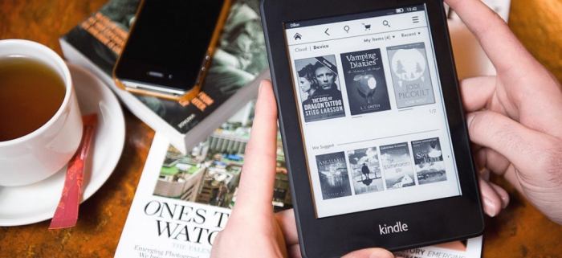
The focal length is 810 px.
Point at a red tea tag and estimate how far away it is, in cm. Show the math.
Location: (74, 179)
Edges: (61, 227), (91, 114)
Span in pixels = sqrt((91 - 61)^2 + (227 - 114)^2) = 117 px
True span: about 7.5 cm
Distance = focal length * true span / span in pixels = 810 * 7.5 / 117 = 51.9 cm
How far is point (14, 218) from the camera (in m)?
0.507
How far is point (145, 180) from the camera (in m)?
0.551
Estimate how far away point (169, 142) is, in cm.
56.3
